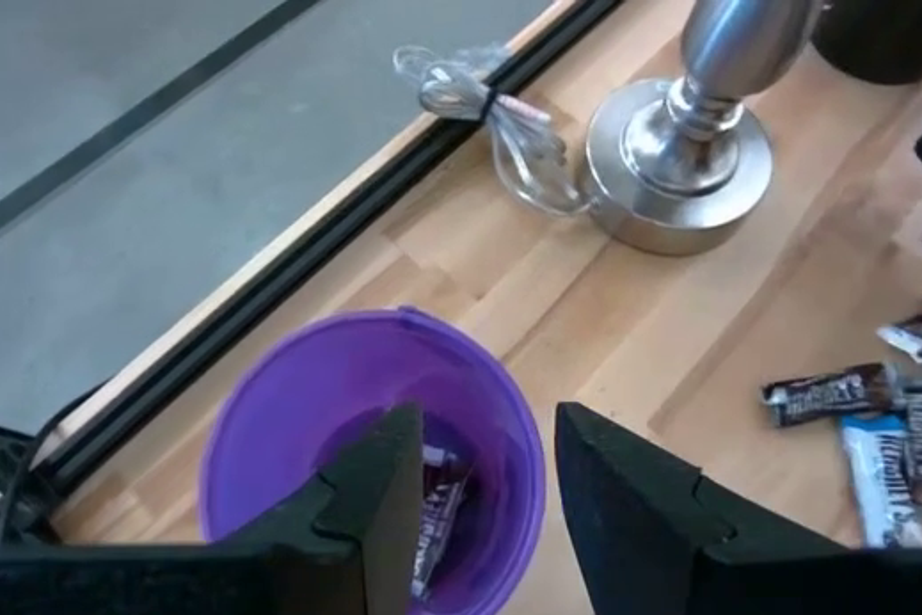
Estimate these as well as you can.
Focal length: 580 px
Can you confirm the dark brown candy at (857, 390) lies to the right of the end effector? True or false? true
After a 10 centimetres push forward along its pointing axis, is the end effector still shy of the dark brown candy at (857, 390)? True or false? true
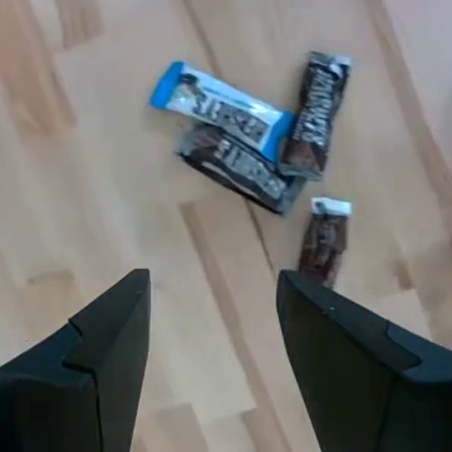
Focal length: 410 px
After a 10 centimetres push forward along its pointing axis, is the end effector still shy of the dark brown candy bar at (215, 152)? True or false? true
